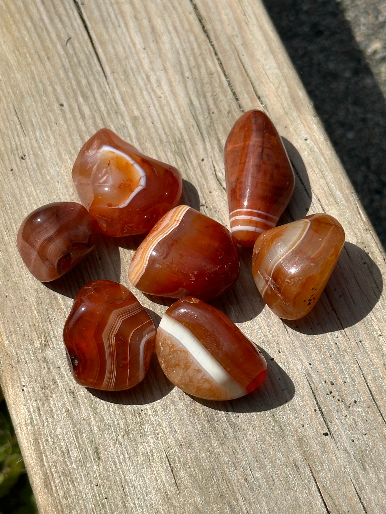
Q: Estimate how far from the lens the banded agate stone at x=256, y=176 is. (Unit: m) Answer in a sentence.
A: It's about 0.180 meters away.
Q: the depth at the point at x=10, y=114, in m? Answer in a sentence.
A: Its depth is about 0.197 meters.
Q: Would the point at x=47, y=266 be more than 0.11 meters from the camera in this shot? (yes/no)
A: Yes
